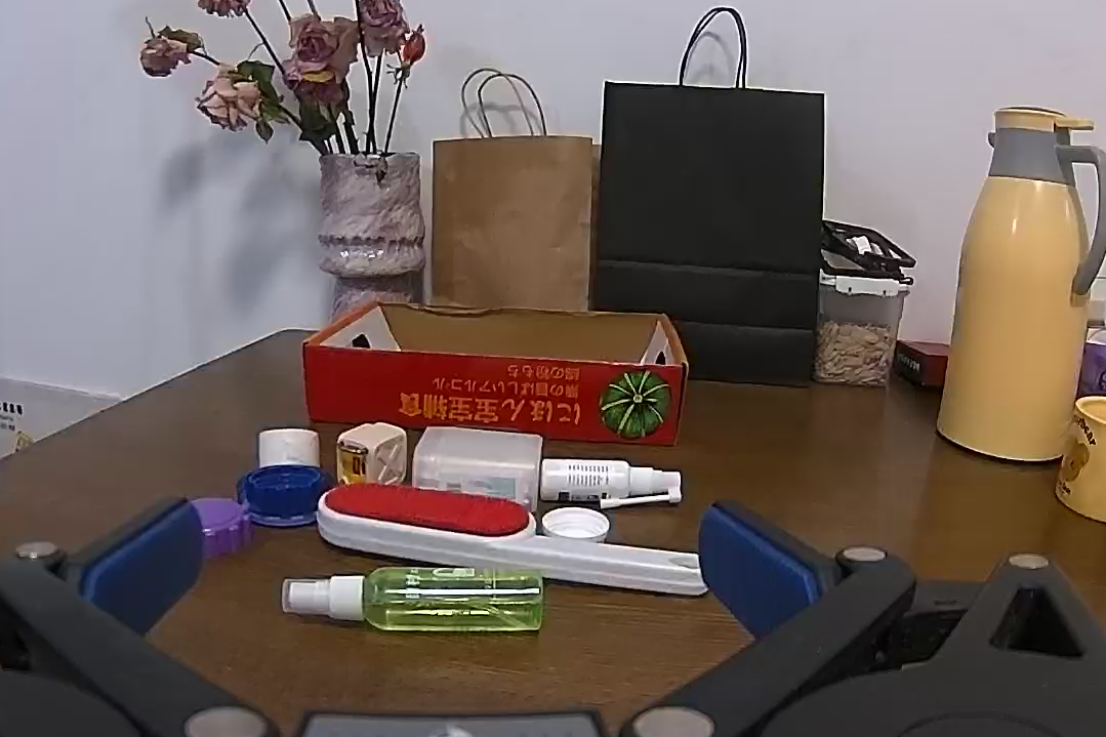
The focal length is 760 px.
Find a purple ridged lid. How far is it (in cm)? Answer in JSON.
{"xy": [223, 526], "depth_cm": 43.1}
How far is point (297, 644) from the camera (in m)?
0.344
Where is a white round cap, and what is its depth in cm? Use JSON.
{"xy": [575, 524], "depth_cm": 44.2}
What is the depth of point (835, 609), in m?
0.074
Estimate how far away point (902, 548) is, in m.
0.417
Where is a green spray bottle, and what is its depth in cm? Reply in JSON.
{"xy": [421, 598], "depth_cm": 34.9}
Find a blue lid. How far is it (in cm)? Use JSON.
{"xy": [280, 495], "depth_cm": 46.7}
